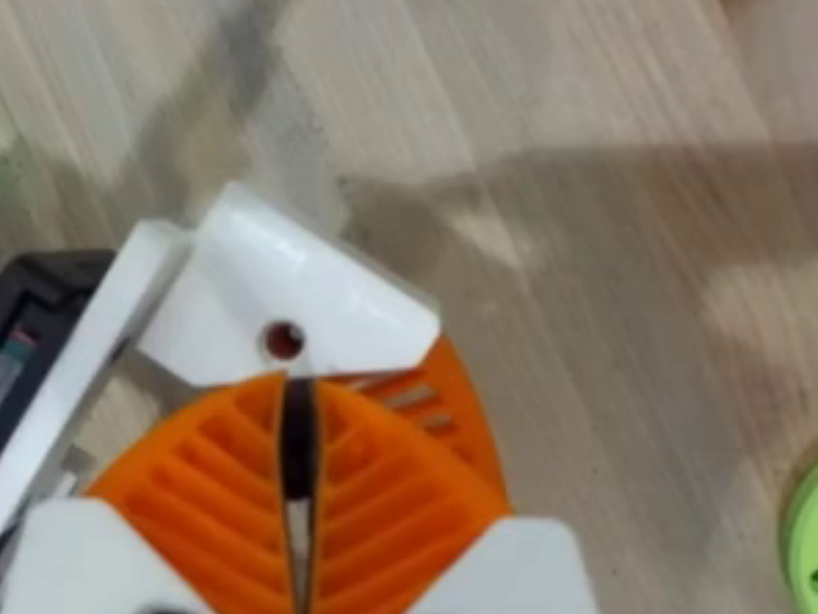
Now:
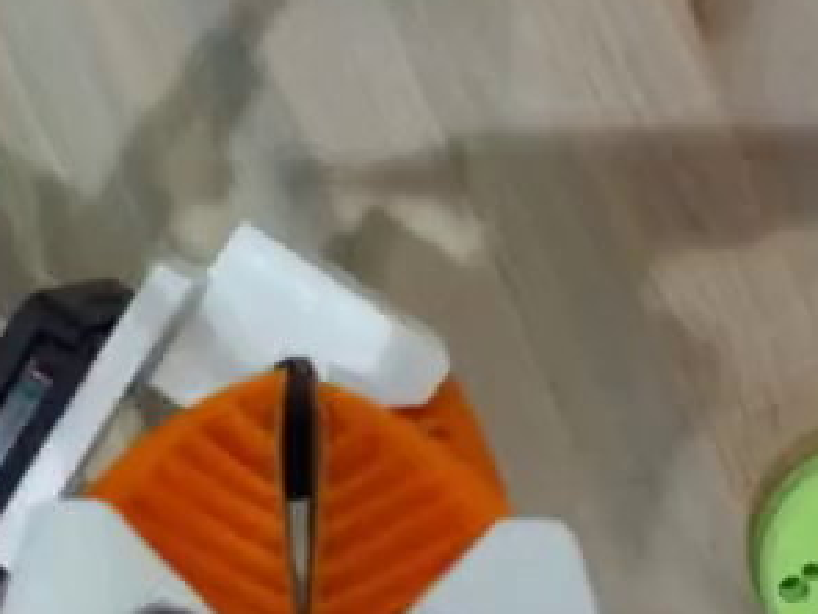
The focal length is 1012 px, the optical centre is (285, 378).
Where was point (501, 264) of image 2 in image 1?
[520, 249]
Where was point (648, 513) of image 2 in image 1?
[673, 502]
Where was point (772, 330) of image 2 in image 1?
[800, 312]
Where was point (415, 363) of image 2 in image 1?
[407, 327]
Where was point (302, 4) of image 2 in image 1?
out of view
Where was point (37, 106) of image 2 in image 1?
[54, 95]
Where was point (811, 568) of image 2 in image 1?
out of view
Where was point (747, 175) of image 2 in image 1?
[773, 152]
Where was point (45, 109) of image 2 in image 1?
[63, 97]
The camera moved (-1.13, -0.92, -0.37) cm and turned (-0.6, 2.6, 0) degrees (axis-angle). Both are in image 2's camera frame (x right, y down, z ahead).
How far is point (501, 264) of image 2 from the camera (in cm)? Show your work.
Same point in image 1: (520, 249)
Lens distortion: small
Without the rotation = (520, 249) rotated by (0.6, -2.6, 0) degrees = (472, 239)
Disparity in x = 472 - 501 = -29 px
Pixels from centre = 472 - 285 = 187 px
Depth = (focal length × move right - pixels from centre × move ahead) / disparity = (1012 × (-1.13) - 187 × (-0.37)) / (-29) = (-1143.56 - (-69.19)) / (-29) = -1074.37 / (-29) = 37.0 cm
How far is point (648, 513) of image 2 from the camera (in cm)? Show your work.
Same point in image 1: (673, 502)
Lens distortion: small
Without the rotation = (673, 502) rotated by (0.6, -2.6, 0) degrees = (621, 489)
Disparity in x = 621 - 648 = -27 px
Pixels from centre = 621 - 285 = 336 px
Depth = (focal length × move right - pixels from centre × move ahead) / disparity = (1012 × (-1.13) - 336 × (-0.37)) / (-27) = (-1143.56 - (-124.32)) / (-27) = -1019.24 / (-27) = 37.7 cm
